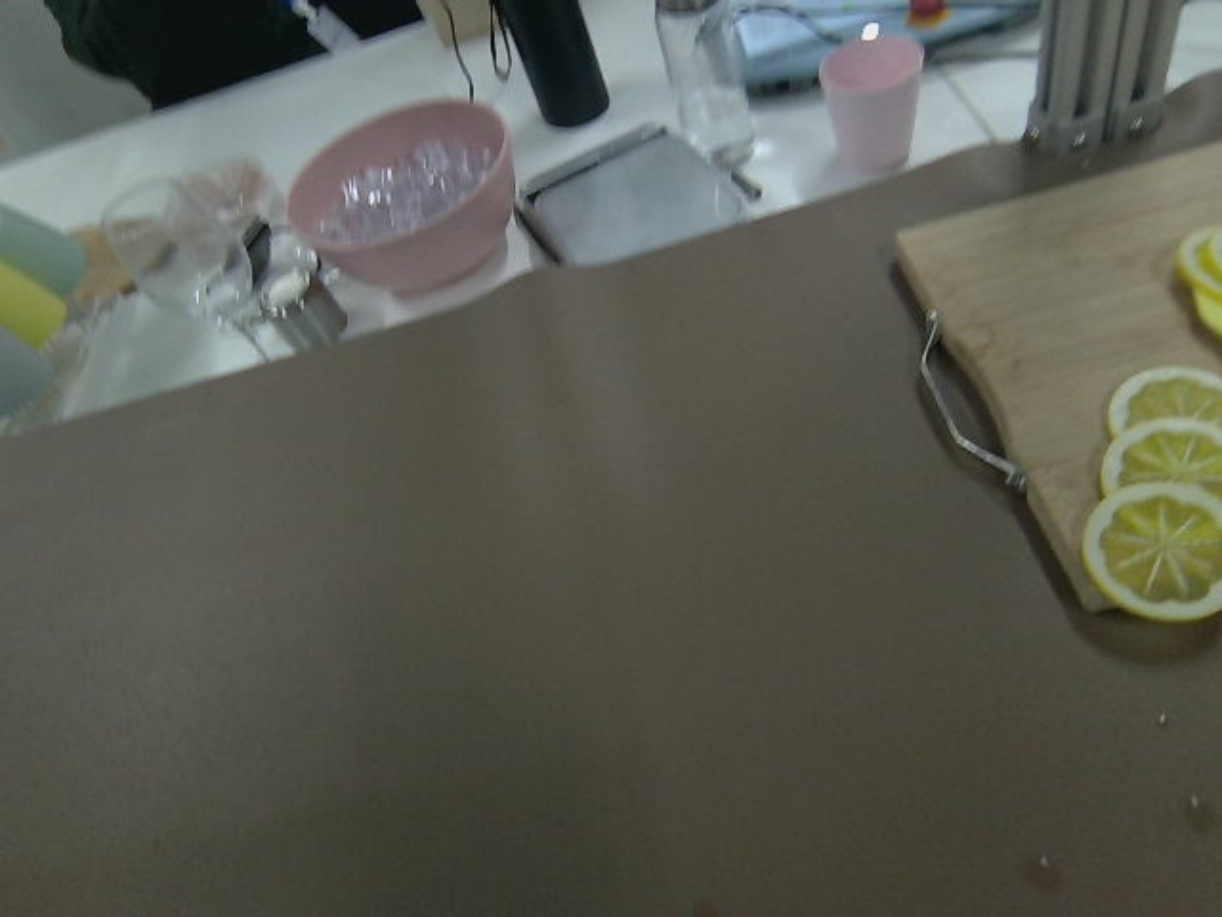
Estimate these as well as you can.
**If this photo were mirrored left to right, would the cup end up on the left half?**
yes

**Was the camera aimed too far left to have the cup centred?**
yes

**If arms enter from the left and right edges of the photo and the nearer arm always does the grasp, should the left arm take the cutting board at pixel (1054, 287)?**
no

